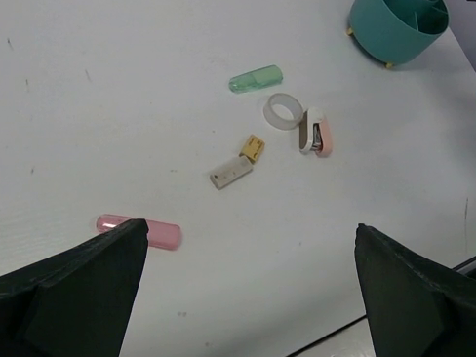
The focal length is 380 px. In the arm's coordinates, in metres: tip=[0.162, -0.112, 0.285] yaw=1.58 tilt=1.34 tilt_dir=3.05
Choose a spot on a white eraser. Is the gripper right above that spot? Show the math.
White eraser: at (232, 170)
Where the gripper would land: (150, 311)
Offset right in the picture ≈ 0.075 m
Offset up in the picture ≈ 0.166 m
Picture right, in the arm's axes = (cos(yaw), sin(yaw)) = (cos(1.58), sin(1.58)) = (-0.009, 1.000)
Picture up, in the arm's axes = (-sin(yaw), cos(yaw)) = (-1.000, -0.009)
Move = offset right × picture right + offset up × picture up = 0.075 × (-0.009, 1.000) + 0.166 × (-1.000, -0.009) = (-0.167, 0.074) m
Target = tip + move = (0.162, -0.112) + (-0.167, 0.074) = (-0.005, -0.038) m
Length of the move = √((-0.167)² + 0.074²) = 0.183 m
Lined up (within 0.02 m)? 0.183 ≥ 0.02, so no
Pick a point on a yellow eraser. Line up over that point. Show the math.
Yellow eraser: at (255, 145)
Where the gripper would land: (150, 311)
Offset right in the picture ≈ 0.102 m
Offset up in the picture ≈ 0.206 m
Picture right, in the arm's axes = (cos(yaw), sin(yaw)) = (cos(1.58), sin(1.58)) = (-0.009, 1.000)
Picture up, in the arm's axes = (-sin(yaw), cos(yaw)) = (-1.000, -0.009)
Move = offset right × picture right + offset up × picture up = 0.102 × (-0.009, 1.000) + 0.206 × (-1.000, -0.009) = (-0.207, 0.100) m
Target = tip + move = (0.162, -0.112) + (-0.207, 0.100) = (-0.045, -0.012) m
Length of the move = √((-0.207)² + 0.100²) = 0.230 m
Already lined up (within 0.02 m)? 0.230 ≥ 0.02, so no
